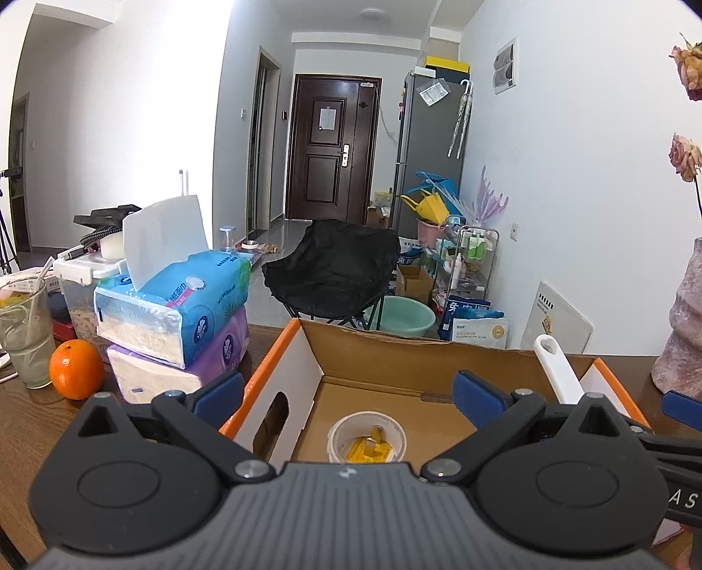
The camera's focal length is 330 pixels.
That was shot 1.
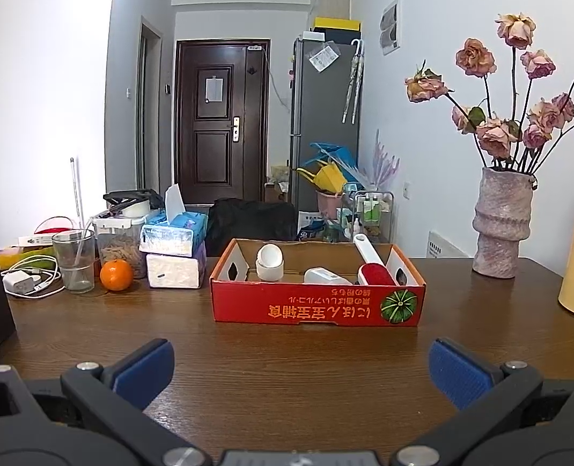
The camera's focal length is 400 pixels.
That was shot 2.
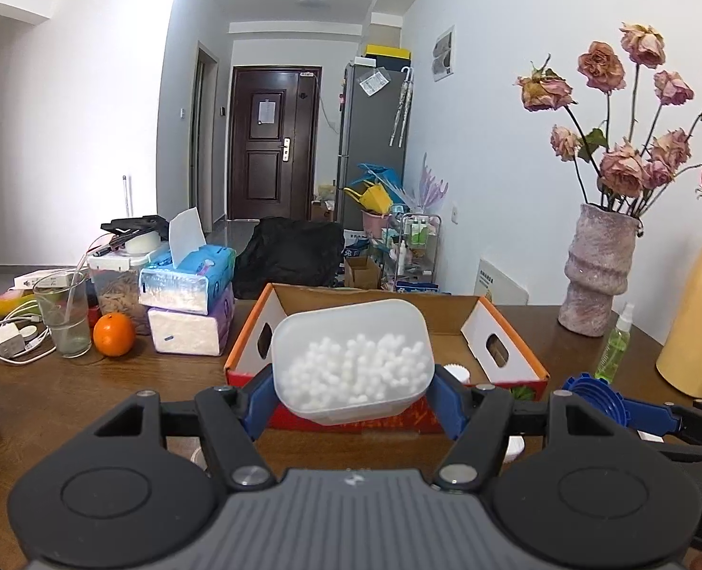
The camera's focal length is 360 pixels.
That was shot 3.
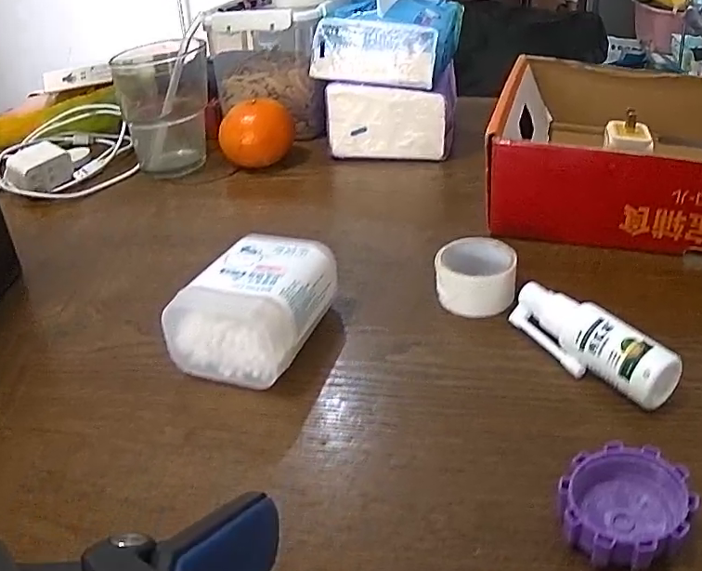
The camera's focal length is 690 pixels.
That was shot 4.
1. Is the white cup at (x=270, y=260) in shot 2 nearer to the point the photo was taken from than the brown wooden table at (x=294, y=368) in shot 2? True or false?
False.
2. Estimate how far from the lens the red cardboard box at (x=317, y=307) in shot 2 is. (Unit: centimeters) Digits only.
59
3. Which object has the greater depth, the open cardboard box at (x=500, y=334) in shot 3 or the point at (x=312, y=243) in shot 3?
point at (x=312, y=243) in shot 3
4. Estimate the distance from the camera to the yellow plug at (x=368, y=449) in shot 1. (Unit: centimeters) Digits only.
19
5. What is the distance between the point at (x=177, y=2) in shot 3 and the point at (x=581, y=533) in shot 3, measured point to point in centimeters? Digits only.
319
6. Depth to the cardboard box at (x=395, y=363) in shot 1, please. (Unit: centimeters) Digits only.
31
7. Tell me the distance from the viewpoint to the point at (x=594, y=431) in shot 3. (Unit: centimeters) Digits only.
7
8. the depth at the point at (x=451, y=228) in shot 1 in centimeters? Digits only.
188
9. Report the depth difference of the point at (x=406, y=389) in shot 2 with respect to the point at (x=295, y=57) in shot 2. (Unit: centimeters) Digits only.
-266
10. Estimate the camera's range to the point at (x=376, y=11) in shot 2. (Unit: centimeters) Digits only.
261
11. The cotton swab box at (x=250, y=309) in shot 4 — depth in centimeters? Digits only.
33
